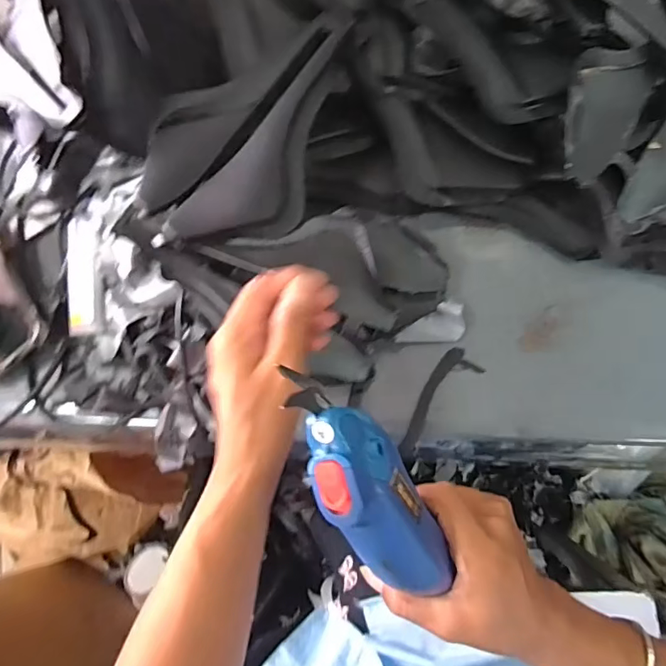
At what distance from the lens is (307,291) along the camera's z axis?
30.4 centimetres

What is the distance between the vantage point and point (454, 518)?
26.4 centimetres

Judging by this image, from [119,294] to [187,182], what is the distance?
0.120m

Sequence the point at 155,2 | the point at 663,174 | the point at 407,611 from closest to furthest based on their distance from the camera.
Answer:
the point at 407,611
the point at 663,174
the point at 155,2

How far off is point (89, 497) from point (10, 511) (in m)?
0.151

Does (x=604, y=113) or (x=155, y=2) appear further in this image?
(x=155, y=2)

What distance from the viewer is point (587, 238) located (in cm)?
41.0

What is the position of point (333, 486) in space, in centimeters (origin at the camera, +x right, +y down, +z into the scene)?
(0.1, 6.9, 22.0)

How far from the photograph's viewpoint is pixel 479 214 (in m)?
0.446

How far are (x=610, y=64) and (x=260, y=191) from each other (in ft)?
1.022

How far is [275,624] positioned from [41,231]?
18.67 inches

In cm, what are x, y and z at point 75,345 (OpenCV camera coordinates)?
(-23.3, 1.1, 46.9)

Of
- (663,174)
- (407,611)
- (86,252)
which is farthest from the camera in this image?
(86,252)

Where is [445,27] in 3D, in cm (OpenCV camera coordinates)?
(9.7, -26.1, 40.0)

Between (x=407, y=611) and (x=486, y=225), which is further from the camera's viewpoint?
(x=486, y=225)

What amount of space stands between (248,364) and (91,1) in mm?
315

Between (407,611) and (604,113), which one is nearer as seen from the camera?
(407,611)

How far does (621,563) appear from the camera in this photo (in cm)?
97.1

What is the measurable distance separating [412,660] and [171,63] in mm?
586

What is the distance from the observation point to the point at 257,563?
32.2 centimetres

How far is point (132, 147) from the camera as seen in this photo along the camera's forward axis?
1.503ft

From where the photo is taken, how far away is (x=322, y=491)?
0.221 metres

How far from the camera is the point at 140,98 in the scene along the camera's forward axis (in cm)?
44.0
